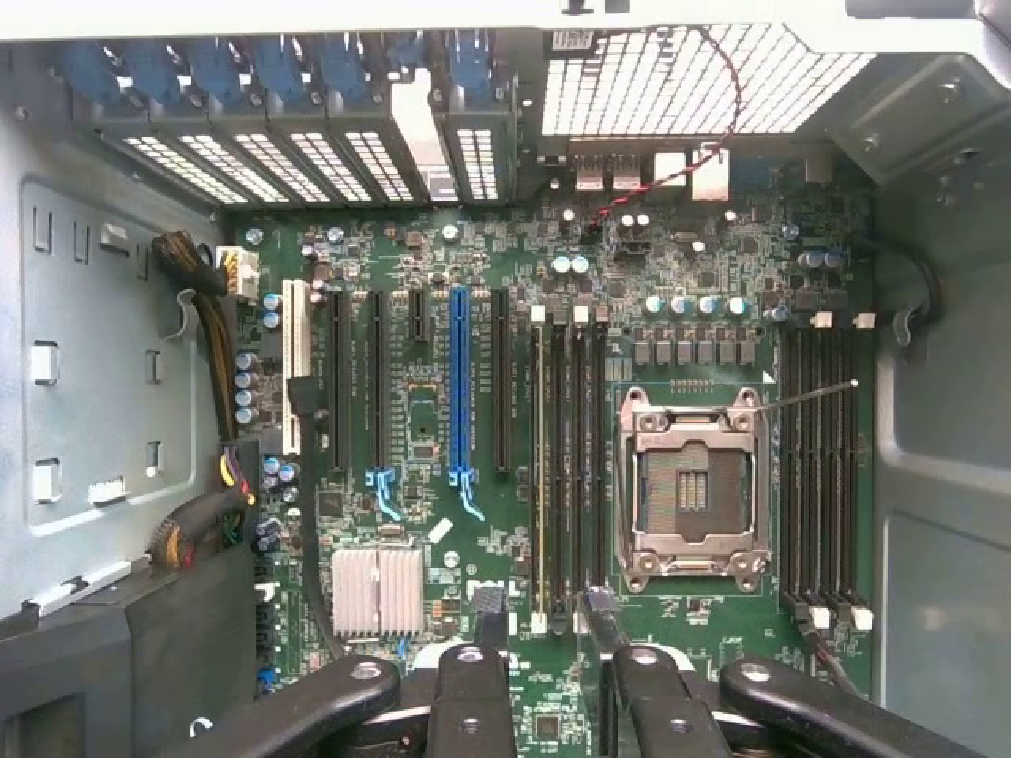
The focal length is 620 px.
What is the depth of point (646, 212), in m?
0.312
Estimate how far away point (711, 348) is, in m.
0.305
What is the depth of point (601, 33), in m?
0.174
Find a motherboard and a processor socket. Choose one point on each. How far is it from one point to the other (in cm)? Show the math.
Motherboard: pixel (651, 454), depth ≈ 31.0 cm
Processor socket: pixel (692, 465), depth ≈ 30.9 cm
Gap across the image ≈ 2.1 cm
Depth gap = 31.0 - 30.9 = 0.1 cm
Total distance = √(gap across the image² + depth gap²) = √(2.1² + 0.1²) = 2.1 cm
